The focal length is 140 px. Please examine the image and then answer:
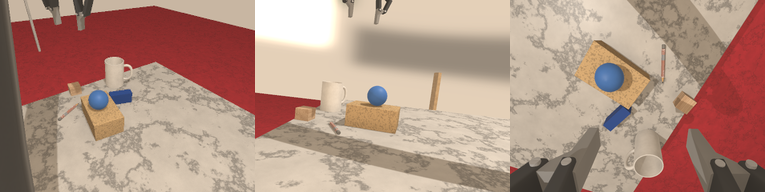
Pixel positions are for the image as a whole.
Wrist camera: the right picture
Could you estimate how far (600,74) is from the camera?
0.854 ft

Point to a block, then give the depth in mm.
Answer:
[616,117], 373 mm

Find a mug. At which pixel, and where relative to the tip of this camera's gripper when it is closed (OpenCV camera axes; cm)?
[644,148], offset (1.3, 9.8, 25.1)

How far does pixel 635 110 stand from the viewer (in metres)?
0.409

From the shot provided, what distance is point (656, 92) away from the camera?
15.26 inches

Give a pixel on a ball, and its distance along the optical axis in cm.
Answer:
(609, 77), 25.8 cm

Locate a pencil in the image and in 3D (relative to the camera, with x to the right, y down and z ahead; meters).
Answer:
(663, 62), at (0.064, -0.083, 0.351)

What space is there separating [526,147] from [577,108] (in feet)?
0.735

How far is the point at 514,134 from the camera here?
0.448 metres

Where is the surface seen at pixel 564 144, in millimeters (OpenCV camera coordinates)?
(-225, 148, 456)

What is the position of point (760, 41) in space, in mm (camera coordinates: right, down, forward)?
(880, -388, 988)

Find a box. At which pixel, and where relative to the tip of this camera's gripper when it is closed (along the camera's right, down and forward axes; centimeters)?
(629,70), offset (-2.0, -8.5, 20.4)

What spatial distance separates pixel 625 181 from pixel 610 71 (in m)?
0.420

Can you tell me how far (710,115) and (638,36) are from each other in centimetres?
110.8

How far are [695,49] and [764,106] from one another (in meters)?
1.248

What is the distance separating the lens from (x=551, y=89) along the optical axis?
1.291 ft

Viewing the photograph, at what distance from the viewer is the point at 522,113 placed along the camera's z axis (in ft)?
1.385

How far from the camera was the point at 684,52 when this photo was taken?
1.146 ft

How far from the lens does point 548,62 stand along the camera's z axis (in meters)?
0.369
